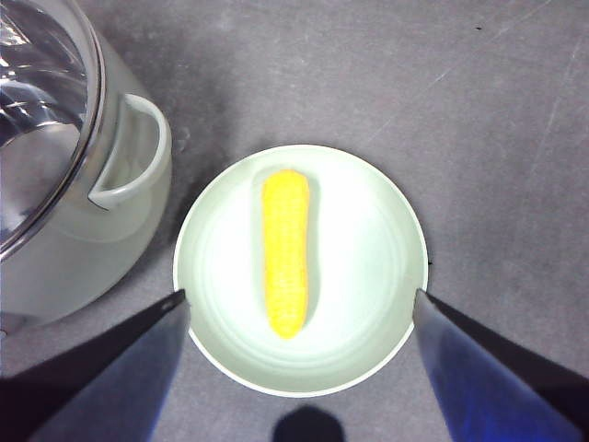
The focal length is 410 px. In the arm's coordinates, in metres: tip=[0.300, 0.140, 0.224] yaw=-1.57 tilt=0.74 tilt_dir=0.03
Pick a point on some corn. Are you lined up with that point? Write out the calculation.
Corn: at (284, 254)
Going straight down, the gripper lands at: (304, 347)
Offset right in the image: about -0.015 m
Offset up in the image: about 0.065 m
Image right, in the arm's axes = (cos(yaw), sin(yaw)) = (cos(-1.57), sin(-1.57)) = (0.001, -1.000)
Image up, in the arm's axes = (-sin(yaw), cos(yaw)) = (1.000, 0.001)
Move = offset right * image right + offset up * image up = -0.015 * (0.001, -1.000) + 0.065 * (1.000, 0.001) = (0.065, 0.015) m
Target = tip + move = (0.300, 0.140) + (0.065, 0.015) = (0.365, 0.155) m
Distance to move = sqrt(0.065^2 + 0.015^2) = 0.067 m
Lined up (within 0.02 m)? 0.067 >= 0.02, so no
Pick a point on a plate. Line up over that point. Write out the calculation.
Plate: at (368, 231)
Going straight down, the gripper lands at: (304, 347)
Offset right in the image: about 0.054 m
Offset up in the image: about 0.094 m
Image right, in the arm's axes = (cos(yaw), sin(yaw)) = (cos(-1.57), sin(-1.57)) = (0.001, -1.000)
Image up, in the arm's axes = (-sin(yaw), cos(yaw)) = (1.000, 0.001)
Move = offset right * image right + offset up * image up = 0.054 * (0.001, -1.000) + 0.094 * (1.000, 0.001) = (0.094, -0.054) m
Target = tip + move = (0.300, 0.140) + (0.094, -0.054) = (0.394, 0.086) m
Distance to move = sqrt(0.094^2 + (-0.054)^2) = 0.108 m
Lined up already (within 0.02 m)? 0.108 >= 0.02, so no
